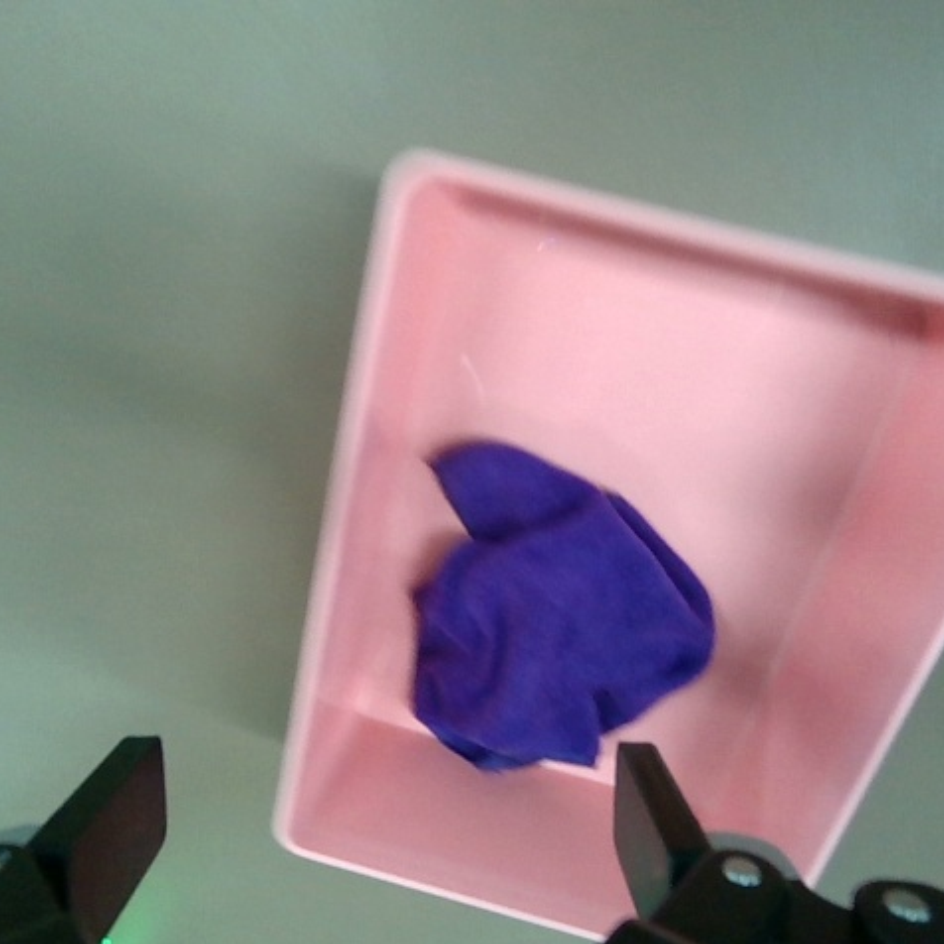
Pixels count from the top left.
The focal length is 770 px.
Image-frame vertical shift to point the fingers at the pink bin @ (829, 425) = up
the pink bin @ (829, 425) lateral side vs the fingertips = right
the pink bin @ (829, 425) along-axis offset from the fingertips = 20.9cm
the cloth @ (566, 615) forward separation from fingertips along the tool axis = 21.0cm
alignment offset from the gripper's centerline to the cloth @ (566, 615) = right: 7.0cm, down: 3.2cm
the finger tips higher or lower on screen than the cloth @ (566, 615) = lower
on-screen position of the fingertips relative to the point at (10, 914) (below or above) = above
